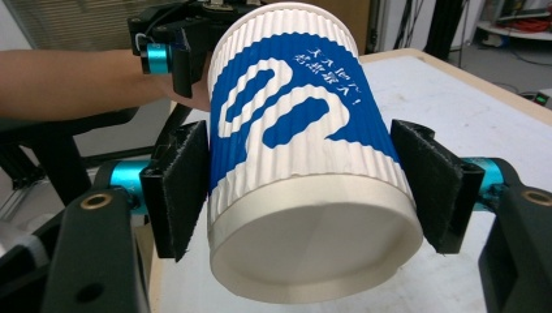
Prompt: The spot at pixel [326, 201] vs the spot at pixel [77, 120]: is the first one nearer the camera?
[1] No [2] Yes
Response: 2

Prompt: Not the pixel distance, the real one: how far is the spot at pixel [375, 219] from the spot at pixel [77, 120]?
[1] 0.233 m [2] 0.454 m
Response: 2

Prompt: Depth estimate for the spot at pixel [193, 22], please.
[1] 0.315 m [2] 0.153 m
Response: 2

Prompt: Going by depth from the camera, is the spot at pixel [419, 264] the nearer one relative to the spot at pixel [510, 41]?
[1] Yes [2] No
Response: 1

Prompt: the depth at the spot at pixel [422, 262]?
[1] 0.242 m [2] 0.156 m [3] 0.100 m [4] 0.377 m
Response: 1

Prompt: depth from camera for the spot at pixel [375, 219]
[1] 0.073 m [2] 0.153 m
Response: 1

